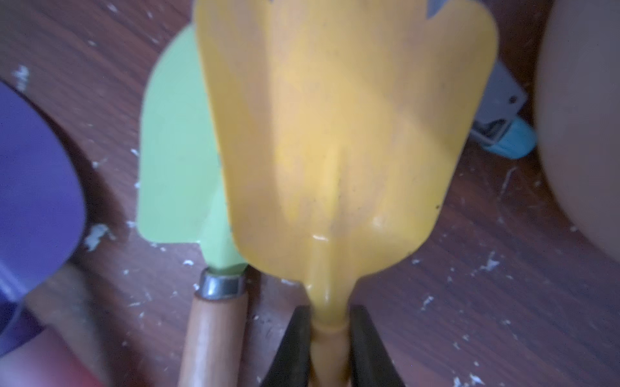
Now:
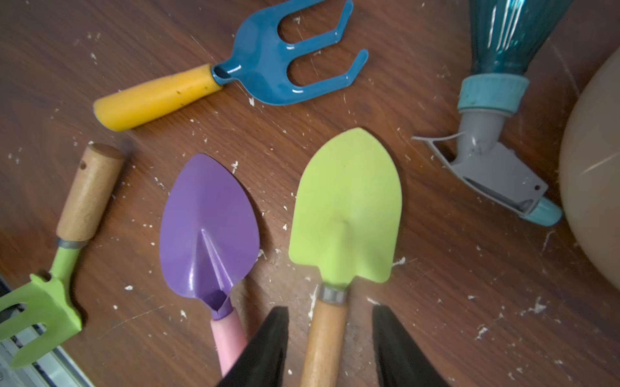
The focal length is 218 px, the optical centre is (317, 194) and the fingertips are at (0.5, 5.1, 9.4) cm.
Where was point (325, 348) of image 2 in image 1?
[208, 371]
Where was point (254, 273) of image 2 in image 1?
[96, 263]
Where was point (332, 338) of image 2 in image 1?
[218, 354]
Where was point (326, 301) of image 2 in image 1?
[207, 297]
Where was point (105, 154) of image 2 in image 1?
out of view
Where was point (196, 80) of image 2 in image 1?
out of view
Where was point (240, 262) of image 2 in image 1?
[43, 250]
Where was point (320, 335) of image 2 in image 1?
[198, 352]
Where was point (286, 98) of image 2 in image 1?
out of view
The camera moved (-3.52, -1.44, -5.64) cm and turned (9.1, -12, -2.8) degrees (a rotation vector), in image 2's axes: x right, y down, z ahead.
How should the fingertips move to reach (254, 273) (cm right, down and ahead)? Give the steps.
Same point in image 1: (96, 263)
Lens distortion: small
Corrected for the turn = (96, 263) rotated by (-9.1, 12, 2.8) degrees = (161, 279)
Parallax in x = 161 - 254 = -93 px
Pixels from centre = 161 - 317 = -156 px
Depth = (focal length × move right - pixels from centre × move ahead) / parallax = (218 × (-3.52) - (-156) × (-5.64)) / (-93) = (-767.36 - 879.84) / (-93) = -1647.2 / (-93) = 17.7 cm
Right of the camera ≈ -5.2 cm
Down from the camera ≈ 6.0 cm
From the fingertips = (right, down, depth) - fingertips = (-5.2, 6.0, 17.7) - (0.5, 5.1, 9.4) = (-5.7, 0.9, 8.3) cm
Between the fingers? no
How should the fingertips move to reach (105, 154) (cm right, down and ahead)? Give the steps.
Same point in image 1: out of view, so can't triangulate
Estimated depth ≈ 18.1 cm
Right of the camera ≈ -17.8 cm
Down from the camera ≈ -3.1 cm
From the fingertips = (right, down, depth) - fingertips = (-17.8, -3.1, 18.1) - (0.5, 5.1, 9.4) = (-18.3, -8.2, 8.7) cm
Between the fingers? no
